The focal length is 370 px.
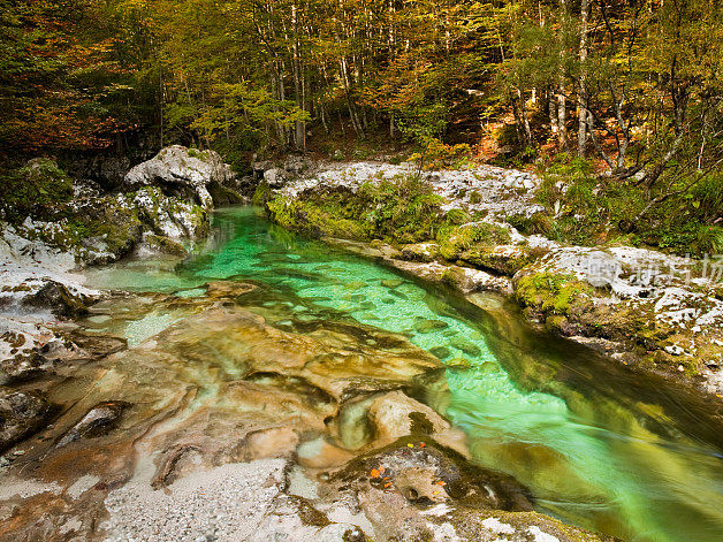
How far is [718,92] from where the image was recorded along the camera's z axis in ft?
19.7

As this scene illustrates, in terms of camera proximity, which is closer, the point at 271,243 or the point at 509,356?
the point at 509,356

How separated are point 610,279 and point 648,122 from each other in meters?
4.93

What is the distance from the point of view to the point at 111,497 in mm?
3011

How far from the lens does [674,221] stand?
709 centimetres

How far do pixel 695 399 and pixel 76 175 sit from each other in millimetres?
24073

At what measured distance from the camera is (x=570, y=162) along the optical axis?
10.7 meters

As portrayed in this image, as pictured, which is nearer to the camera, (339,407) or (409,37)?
(339,407)

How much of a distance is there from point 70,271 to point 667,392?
37.8 ft

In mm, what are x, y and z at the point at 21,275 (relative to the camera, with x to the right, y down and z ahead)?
(-5608, 74, 6526)

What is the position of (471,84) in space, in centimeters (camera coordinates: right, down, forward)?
(503, -845, 1657)

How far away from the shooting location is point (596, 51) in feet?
29.5

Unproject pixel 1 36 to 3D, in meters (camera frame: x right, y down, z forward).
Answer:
(-6.98, -4.58, 7.67)

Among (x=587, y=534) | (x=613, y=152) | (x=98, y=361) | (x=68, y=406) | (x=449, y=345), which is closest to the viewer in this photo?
(x=587, y=534)

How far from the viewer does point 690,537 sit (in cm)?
280

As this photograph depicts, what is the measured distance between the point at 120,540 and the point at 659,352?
6465 mm

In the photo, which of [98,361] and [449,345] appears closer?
[98,361]

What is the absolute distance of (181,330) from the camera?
614cm

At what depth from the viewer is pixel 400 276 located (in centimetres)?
936

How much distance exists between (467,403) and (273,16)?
18.1 metres

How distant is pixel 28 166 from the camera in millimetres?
9932

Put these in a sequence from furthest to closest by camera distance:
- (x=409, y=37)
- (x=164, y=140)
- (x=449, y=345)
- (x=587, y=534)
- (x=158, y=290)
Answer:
1. (x=164, y=140)
2. (x=409, y=37)
3. (x=158, y=290)
4. (x=449, y=345)
5. (x=587, y=534)

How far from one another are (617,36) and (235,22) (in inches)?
608
